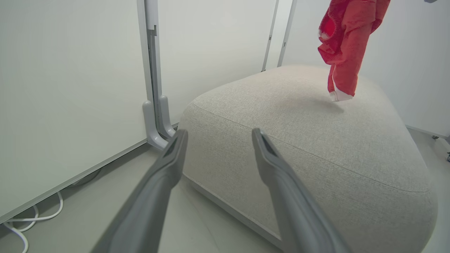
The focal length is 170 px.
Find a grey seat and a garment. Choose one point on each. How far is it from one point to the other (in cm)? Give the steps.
Grey seat: pixel (342, 141), depth ≈ 31.2 cm
Garment: pixel (353, 17), depth ≈ 30.7 cm
Gap in the image plane ≈ 23.3 cm
Depth gap = 31.2 − 30.7 = 0.5 cm
Total distance = √(gap in the image plane² + depth gap²) = √(23.3² + 0.5²) = 23.3 cm
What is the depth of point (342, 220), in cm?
27.6
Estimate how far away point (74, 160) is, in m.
0.500
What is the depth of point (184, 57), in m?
0.736
